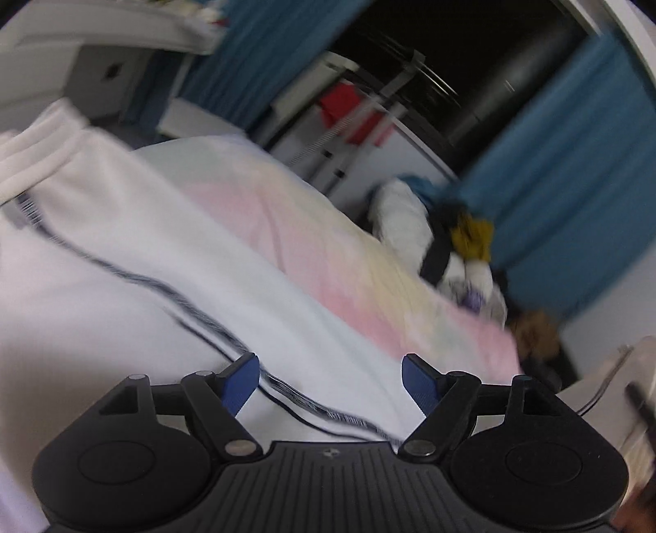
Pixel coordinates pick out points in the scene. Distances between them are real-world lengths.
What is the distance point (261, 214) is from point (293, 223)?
0.183 ft

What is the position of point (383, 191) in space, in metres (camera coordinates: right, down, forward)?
(0.224, -0.418, 1.278)

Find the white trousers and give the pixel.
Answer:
(123,230)

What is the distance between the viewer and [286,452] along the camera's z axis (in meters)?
0.06

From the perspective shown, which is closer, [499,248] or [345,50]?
[345,50]

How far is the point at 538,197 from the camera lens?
4.636ft

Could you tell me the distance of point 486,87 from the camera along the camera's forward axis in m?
1.33

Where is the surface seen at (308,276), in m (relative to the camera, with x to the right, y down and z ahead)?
(-0.031, -0.014, 0.413)

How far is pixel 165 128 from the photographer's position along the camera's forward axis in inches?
33.41

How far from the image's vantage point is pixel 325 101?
4.068 ft

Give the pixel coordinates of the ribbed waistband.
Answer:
[37,160]

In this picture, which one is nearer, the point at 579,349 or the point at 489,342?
the point at 489,342

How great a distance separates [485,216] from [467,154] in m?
0.40

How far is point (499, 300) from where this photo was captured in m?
1.27

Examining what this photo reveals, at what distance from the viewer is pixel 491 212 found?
5.012 feet

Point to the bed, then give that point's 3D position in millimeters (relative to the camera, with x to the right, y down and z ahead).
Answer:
(328, 246), at (-5, -65, 486)

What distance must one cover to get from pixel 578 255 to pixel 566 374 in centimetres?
77.9

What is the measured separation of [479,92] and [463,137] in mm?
313

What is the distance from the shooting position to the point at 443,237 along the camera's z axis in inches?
49.97
